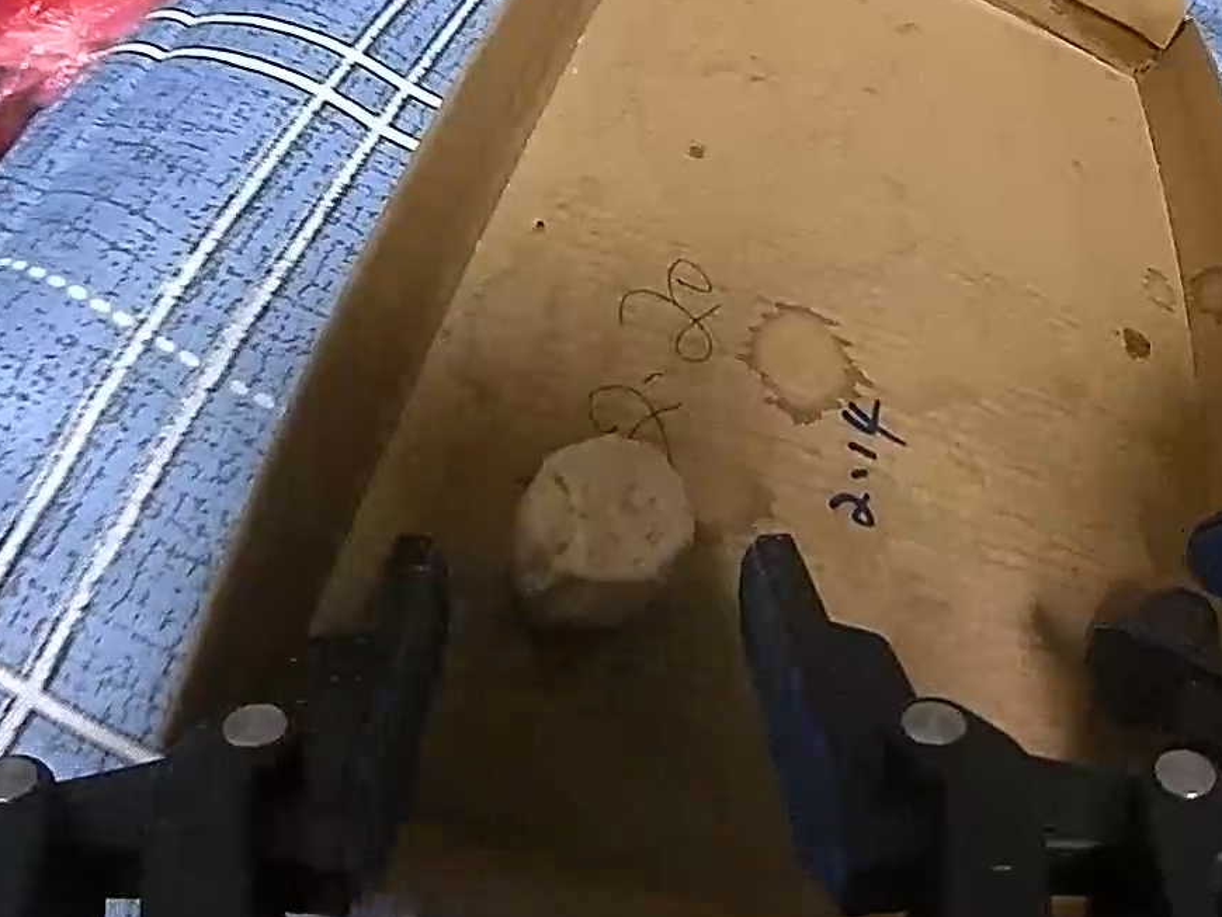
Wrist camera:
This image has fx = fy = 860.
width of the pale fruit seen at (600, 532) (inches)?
approx. 1.0 in
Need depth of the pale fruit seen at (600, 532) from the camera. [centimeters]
approx. 12.0 cm
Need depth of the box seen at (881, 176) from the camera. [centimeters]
approx. 21.1 cm
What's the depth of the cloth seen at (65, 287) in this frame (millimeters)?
approx. 145 mm
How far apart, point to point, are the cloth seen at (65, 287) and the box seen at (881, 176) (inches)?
approx. 7.5 in
